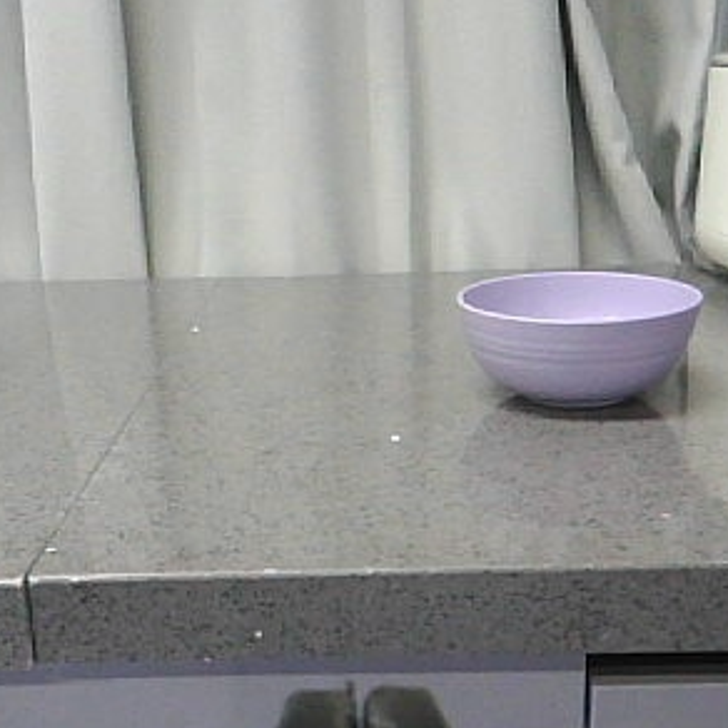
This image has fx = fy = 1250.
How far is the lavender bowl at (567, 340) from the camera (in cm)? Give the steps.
True span ≈ 11.6 cm
Endpoints: (467, 340), (686, 340)
Apparent span = 686 - 467 = 219 px
Depth = focal length · true span / apparent span = 1250 · 11.6 / 219 = 66.2 cm
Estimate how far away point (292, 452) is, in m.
0.641
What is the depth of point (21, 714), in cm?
53.3
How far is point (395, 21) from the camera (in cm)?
105.7
